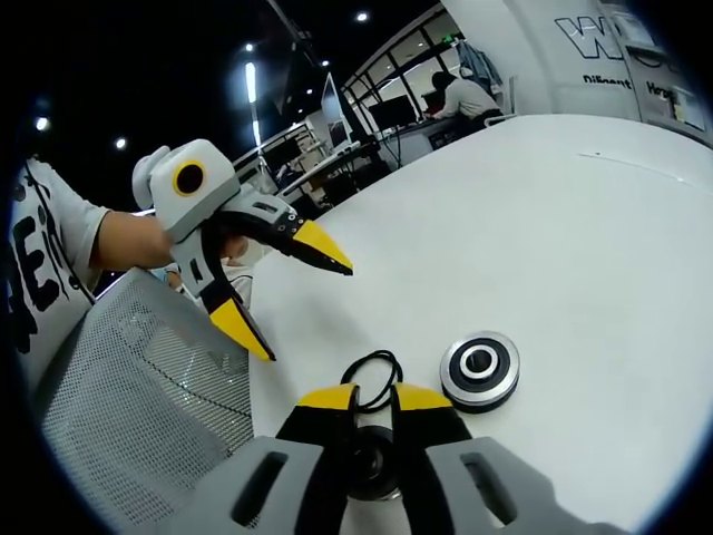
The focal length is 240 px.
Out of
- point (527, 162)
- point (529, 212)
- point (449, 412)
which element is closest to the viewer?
point (449, 412)

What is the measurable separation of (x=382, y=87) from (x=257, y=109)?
7.214 feet

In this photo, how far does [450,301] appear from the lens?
0.548ft

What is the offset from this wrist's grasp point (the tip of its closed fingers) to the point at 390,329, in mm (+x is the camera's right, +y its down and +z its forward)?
(14, -19, 49)

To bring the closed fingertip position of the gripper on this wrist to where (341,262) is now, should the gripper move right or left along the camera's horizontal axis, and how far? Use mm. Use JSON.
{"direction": "left", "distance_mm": 21}

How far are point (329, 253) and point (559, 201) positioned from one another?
0.25 metres

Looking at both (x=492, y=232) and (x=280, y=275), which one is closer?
(x=492, y=232)

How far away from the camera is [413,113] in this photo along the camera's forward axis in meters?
2.23

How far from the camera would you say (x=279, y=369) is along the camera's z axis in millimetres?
194

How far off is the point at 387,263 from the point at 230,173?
179mm

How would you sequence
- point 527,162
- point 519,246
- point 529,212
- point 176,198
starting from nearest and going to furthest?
1. point 176,198
2. point 519,246
3. point 529,212
4. point 527,162

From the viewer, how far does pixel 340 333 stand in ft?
0.65

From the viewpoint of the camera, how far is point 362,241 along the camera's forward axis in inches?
13.00

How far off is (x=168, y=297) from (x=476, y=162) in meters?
0.57

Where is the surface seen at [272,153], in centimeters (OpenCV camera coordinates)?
(-138.5, -175.5, 292.7)

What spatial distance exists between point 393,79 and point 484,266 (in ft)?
14.17

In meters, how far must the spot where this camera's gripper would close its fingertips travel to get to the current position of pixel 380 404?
0.02

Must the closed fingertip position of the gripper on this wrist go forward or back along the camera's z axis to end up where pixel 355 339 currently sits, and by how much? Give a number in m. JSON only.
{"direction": "forward", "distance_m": 0.057}

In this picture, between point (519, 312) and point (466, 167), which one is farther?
point (466, 167)

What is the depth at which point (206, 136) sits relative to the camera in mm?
2859

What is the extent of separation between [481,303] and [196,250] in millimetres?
217

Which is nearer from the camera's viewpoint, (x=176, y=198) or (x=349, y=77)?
(x=176, y=198)

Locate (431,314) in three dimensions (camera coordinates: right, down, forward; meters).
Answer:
(0.047, 0.030, 0.166)

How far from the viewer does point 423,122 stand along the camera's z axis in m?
1.90

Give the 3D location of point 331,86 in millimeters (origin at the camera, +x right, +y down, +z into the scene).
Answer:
(-108, -564, 541)

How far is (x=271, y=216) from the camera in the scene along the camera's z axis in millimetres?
169

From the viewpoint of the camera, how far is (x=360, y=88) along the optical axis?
3445 millimetres
